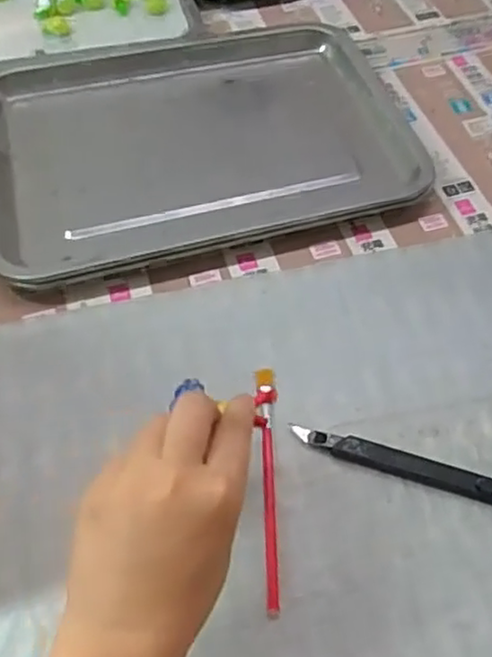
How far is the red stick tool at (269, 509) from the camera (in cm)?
39.5
